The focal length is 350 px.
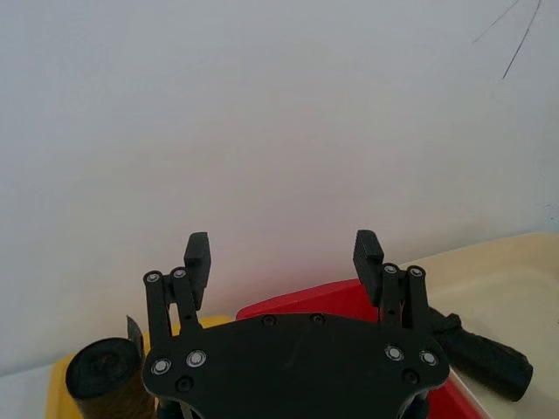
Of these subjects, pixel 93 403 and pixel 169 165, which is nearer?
pixel 93 403

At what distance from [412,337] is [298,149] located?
0.958 ft

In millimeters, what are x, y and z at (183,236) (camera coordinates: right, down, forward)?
(-110, 29, 399)

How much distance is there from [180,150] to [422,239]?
0.40m

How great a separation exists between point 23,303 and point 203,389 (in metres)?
0.39

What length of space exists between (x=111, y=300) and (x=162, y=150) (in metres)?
0.20

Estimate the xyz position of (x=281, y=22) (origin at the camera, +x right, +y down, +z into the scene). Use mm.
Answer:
(3, -176, 319)

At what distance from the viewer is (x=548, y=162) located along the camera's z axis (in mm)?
561

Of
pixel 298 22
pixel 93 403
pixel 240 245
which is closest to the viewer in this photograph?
pixel 93 403

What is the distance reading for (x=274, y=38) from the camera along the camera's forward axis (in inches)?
12.75

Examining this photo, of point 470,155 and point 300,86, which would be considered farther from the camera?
point 470,155

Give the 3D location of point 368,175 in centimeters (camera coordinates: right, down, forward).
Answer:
(11.4, -4.6, 43.7)

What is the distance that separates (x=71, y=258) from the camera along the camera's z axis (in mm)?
372

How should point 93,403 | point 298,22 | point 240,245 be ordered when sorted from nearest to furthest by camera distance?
1. point 93,403
2. point 298,22
3. point 240,245

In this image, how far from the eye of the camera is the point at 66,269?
1.236 ft

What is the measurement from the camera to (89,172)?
0.33 metres

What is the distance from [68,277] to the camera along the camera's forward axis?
38.2 cm

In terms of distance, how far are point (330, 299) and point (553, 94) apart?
0.43m

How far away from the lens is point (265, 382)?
9.9 cm

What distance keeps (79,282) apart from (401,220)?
1.414 ft

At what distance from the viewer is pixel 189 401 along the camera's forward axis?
93 millimetres

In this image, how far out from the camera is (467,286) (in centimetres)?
56.3

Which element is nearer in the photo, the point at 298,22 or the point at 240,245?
the point at 298,22
